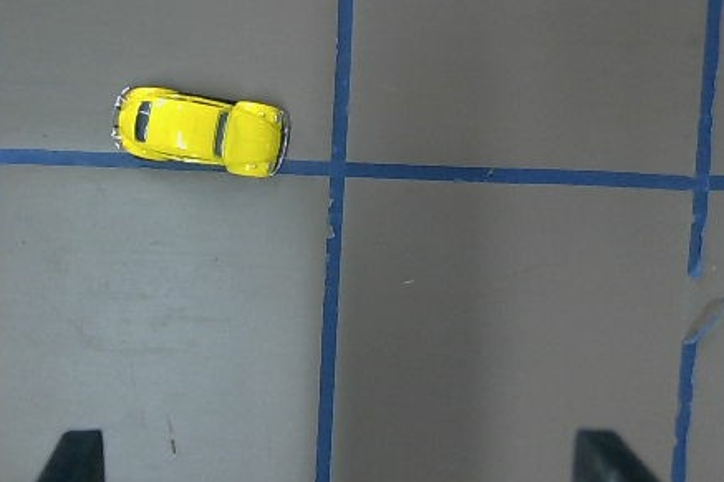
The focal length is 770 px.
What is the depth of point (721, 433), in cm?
51.7
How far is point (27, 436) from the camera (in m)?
0.53
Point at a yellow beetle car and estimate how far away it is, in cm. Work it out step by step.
Pixel: (159, 121)
Edges: (114, 116), (286, 145)
Apparent span = √((286 - 114)² + (145 - 116)²) = 174 px
Physical span ≈ 11.3 cm
Depth = focal length × physical span / apparent span = 770 × 11.3 / 174 = 50.0 cm
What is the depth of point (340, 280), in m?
0.52
